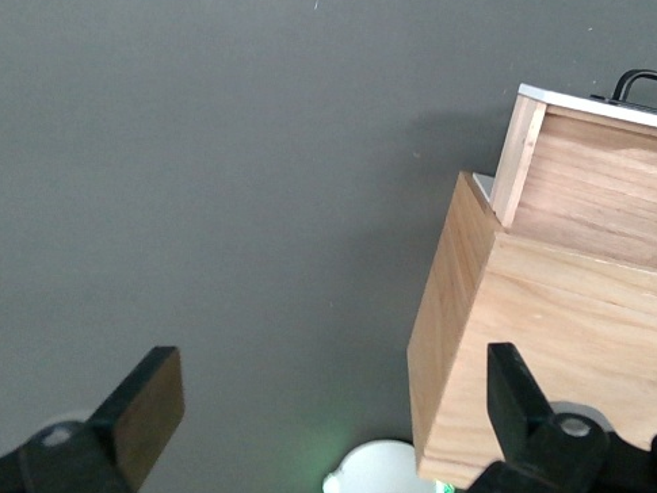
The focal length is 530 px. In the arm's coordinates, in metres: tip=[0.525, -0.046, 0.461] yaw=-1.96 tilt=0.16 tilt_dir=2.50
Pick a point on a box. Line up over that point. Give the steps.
Box: pixel (608, 352)
Spot straight below the gripper: (376, 135)
Offset right in the picture ≈ 0.204 m
Offset up in the picture ≈ -0.161 m
Picture right, in the arm's axes = (cos(yaw), sin(yaw)) = (cos(-1.96), sin(-1.96)) = (-0.379, -0.925)
Picture up, in the arm's axes = (-sin(yaw), cos(yaw)) = (0.925, -0.379)
Move = offset right × picture right + offset up × picture up = 0.204 × (-0.379, -0.925) + (-0.161) × (0.925, -0.379) = (-0.226, -0.128) m
New position = tip + move = (0.525, -0.046) + (-0.226, -0.128) = (0.299, -0.174) m
Distance to move = √((-0.226)² + (-0.128)²) = 0.260 m
Lined up already (within 0.02 m)? 0.260 ≥ 0.02, so no
